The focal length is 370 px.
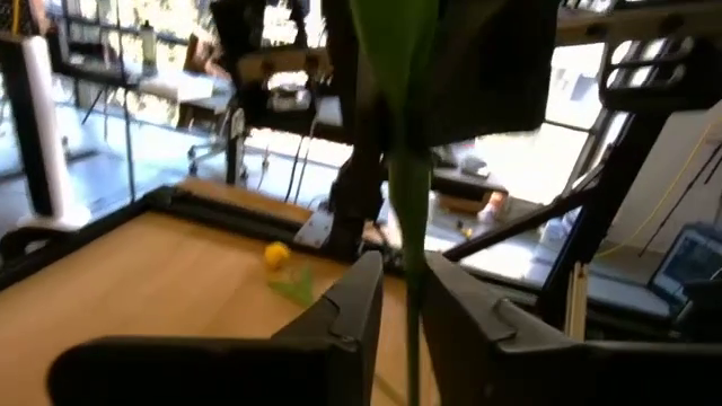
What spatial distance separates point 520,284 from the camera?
0.655 meters

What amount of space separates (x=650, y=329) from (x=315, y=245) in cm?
59.1

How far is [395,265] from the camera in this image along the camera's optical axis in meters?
0.638

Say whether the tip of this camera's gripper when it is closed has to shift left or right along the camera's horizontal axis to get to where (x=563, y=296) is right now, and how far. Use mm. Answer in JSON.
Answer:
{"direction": "right", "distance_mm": 314}

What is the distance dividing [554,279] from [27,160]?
2.179 metres

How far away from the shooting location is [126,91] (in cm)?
178.6

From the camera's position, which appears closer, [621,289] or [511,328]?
[511,328]

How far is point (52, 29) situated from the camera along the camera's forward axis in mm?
1846

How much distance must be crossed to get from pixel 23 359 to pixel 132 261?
0.183 m

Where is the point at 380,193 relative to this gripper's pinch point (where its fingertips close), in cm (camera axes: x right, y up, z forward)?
(1.7, 4.1, 49.7)

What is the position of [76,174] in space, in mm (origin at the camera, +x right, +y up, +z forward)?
(-1909, 217, 2392)

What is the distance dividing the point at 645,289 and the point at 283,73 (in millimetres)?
3544

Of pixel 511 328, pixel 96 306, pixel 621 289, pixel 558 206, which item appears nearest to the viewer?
pixel 511 328

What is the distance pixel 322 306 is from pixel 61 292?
0.536 metres

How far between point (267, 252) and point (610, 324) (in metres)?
0.587

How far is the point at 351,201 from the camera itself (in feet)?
2.009

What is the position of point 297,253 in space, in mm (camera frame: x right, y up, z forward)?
(-117, -81, 640)

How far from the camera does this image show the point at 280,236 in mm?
655

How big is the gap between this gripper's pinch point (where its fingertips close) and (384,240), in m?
0.552

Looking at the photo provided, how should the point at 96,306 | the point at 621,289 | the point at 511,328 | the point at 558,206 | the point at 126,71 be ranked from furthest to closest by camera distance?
1. the point at 621,289
2. the point at 126,71
3. the point at 558,206
4. the point at 96,306
5. the point at 511,328

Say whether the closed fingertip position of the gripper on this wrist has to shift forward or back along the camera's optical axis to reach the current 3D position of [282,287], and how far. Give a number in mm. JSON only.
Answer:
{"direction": "forward", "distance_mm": 440}

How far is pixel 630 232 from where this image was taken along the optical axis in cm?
317.3

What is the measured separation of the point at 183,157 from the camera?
3074 mm

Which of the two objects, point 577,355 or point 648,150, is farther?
point 648,150

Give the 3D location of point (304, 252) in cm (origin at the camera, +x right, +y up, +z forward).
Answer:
(-10.7, -8.0, 64.6)

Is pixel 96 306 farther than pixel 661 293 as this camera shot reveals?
No

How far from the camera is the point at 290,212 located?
0.756 metres
